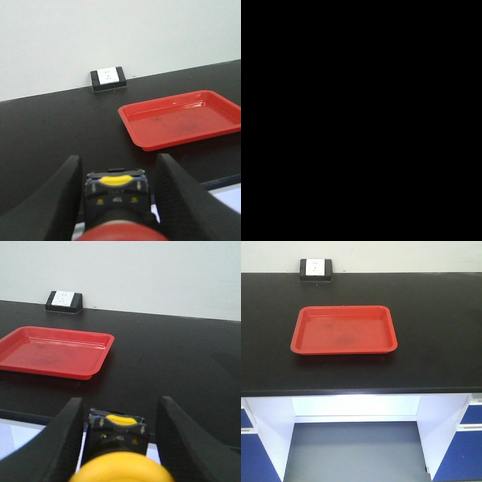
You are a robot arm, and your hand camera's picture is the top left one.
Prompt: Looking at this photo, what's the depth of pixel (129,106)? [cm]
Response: 81.2 centimeters

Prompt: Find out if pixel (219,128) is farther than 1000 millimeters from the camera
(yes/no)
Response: no

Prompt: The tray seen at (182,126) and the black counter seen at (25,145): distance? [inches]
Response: 17.9 inches

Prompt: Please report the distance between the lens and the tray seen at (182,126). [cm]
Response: 70.9 centimeters

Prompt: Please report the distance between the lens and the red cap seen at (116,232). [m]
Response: 0.088 meters

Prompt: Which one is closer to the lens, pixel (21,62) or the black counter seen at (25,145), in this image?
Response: the black counter seen at (25,145)

